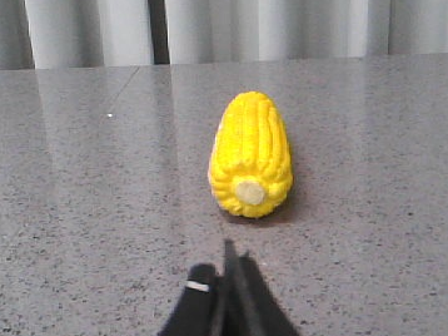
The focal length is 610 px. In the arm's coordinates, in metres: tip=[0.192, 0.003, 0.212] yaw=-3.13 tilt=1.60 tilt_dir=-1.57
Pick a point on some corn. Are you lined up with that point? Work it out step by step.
Corn: pixel (250, 178)
Spot straight below the gripper: below the image
Offset right in the image ≈ 0.011 m
Offset up in the image ≈ 0.226 m
Image right, in the arm's axes = (cos(yaw), sin(yaw)) = (cos(-3.13), sin(-3.13)) = (-1.000, -0.012)
Image up, in the arm's axes = (-sin(yaw), cos(yaw)) = (0.012, -1.000)
Move = offset right * image right + offset up * image up = 0.011 * (-1.000, -0.012) + 0.226 * (0.012, -1.000) = (-0.008, -0.226) m
Target = tip + move = (0.192, 0.003) + (-0.008, -0.226) = (0.184, -0.223) m
Distance to move = sqrt((-0.008)^2 + (-0.226)^2) = 0.226 m
Lined up (within 0.02 m)? 0.226 >= 0.02, so no
